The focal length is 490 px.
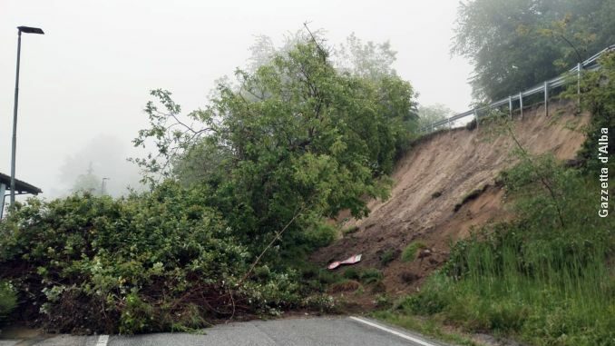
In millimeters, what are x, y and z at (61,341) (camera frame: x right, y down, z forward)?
(-3813, 2612, 7594)

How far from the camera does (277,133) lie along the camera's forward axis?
15055 millimetres

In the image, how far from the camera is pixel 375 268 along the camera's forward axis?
15141 mm

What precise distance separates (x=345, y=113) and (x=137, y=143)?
685 cm

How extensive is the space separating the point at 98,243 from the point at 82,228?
730mm

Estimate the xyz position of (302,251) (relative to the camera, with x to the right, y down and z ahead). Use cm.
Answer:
(-19, 302, 1902)

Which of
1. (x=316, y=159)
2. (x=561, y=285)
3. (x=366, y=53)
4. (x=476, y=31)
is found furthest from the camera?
(x=366, y=53)

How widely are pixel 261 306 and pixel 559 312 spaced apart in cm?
557

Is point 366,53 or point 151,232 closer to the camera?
point 151,232

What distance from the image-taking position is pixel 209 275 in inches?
404

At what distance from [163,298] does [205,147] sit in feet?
23.8

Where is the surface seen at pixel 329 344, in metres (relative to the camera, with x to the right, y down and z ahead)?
(0.33, 2.58, 7.38)

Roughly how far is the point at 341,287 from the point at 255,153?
4.66 m

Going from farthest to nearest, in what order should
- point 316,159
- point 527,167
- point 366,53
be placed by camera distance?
point 366,53
point 316,159
point 527,167

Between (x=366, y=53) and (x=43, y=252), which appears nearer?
(x=43, y=252)

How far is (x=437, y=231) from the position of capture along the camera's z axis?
51.9 ft

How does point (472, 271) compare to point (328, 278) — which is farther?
point (328, 278)

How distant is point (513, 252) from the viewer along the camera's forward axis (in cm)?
1026

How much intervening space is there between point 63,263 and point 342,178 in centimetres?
775

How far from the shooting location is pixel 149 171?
16.2m

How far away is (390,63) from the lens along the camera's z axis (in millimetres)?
46531

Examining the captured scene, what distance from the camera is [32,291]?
29.5 ft

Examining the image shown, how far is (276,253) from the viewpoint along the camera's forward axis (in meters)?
14.0
